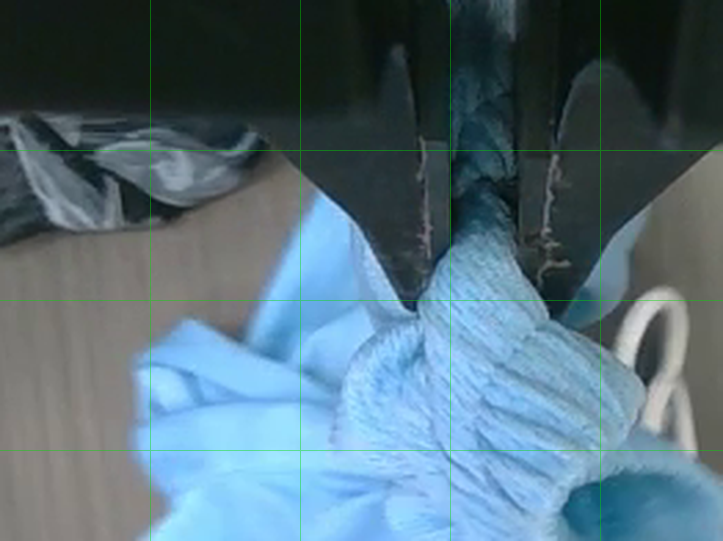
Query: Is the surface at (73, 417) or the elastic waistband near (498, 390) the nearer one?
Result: The elastic waistband near (498, 390)
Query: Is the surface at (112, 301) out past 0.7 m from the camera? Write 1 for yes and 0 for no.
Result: 0
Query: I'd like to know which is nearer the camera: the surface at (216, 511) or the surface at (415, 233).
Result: The surface at (415, 233)
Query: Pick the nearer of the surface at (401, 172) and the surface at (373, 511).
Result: The surface at (401, 172)
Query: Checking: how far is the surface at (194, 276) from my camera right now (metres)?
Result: 0.434 m
